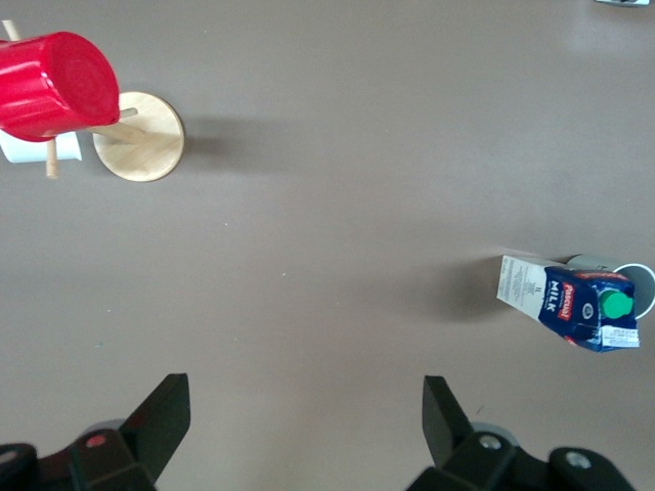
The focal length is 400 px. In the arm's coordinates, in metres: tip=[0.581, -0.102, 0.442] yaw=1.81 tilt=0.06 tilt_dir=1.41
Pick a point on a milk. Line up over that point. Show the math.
Milk: at (568, 301)
Where the gripper would land: (308, 258)
Error right in the picture ~ 0.312 m
Error up in the picture ~ -0.041 m
Picture right, in the arm's axes = (cos(yaw), sin(yaw)) = (cos(1.81), sin(1.81)) = (-0.237, 0.972)
Picture up, in the arm's axes = (-sin(yaw), cos(yaw)) = (-0.972, -0.237)
Move = error right * picture right + error up * picture up = 0.312 * (-0.237, 0.972) + (-0.041) * (-0.972, -0.237) = (-0.034, 0.313) m
New position = tip + move = (0.581, -0.102) + (-0.034, 0.313) = (0.547, 0.211) m
Distance to move = sqrt((-0.034)**2 + 0.313**2) = 0.315 m
Lined up before the move (within 0.02 m)? 0.315 >= 0.02, so no
